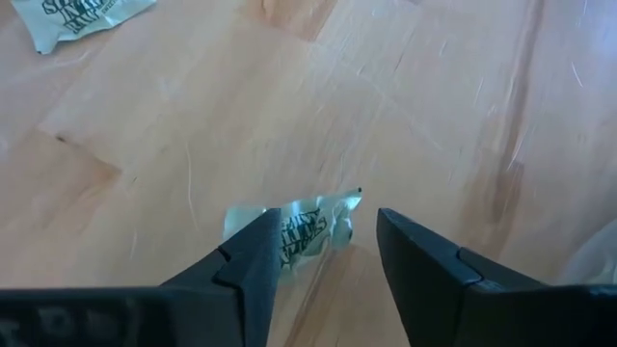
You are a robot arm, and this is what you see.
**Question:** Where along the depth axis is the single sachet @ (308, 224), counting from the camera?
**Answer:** I'd estimate 12.0cm.

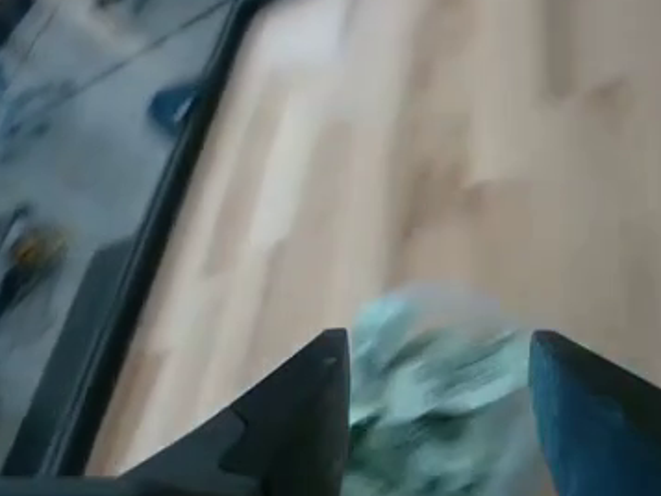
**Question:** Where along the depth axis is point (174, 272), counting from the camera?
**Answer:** I'd estimate 46.8cm.

